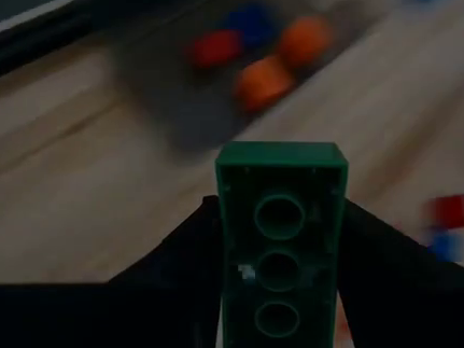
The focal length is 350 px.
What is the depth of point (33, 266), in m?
0.238
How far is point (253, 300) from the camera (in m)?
0.095
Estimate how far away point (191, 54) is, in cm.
31.5
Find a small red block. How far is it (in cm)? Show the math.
Position in the image: (216, 50)
Edge pixels: (211, 34), (221, 63)
Span in pixels = √((221 - 211)² + (63 - 34)²) = 31 px
Physical span ≈ 2.5 cm
Distance = focal length · physical span / span in pixels = 350 · 2.5 / 31 = 28.2 cm
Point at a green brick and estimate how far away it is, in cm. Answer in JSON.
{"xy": [281, 177], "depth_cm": 8.7}
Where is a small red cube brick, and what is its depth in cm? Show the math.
Position in the image: (451, 207)
Edge pixels: (450, 196), (455, 227)
Span in pixels = √((455 - 450)² + (227 - 196)²) = 31 px
Physical span ≈ 3.0 cm
Distance = focal length · physical span / span in pixels = 350 · 3.0 / 31 = 33.9 cm
